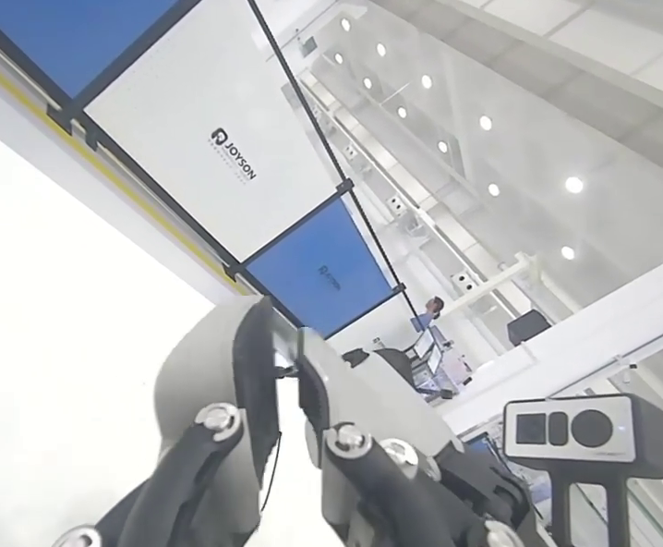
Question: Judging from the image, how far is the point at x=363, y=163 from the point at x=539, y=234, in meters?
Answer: 2.50 metres

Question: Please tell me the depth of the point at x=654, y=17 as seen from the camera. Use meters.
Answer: 3.39 metres

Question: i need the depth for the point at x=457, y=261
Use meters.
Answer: 5.40 metres

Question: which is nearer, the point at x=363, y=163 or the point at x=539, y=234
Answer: the point at x=539, y=234

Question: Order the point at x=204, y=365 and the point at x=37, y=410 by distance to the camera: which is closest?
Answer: the point at x=204, y=365

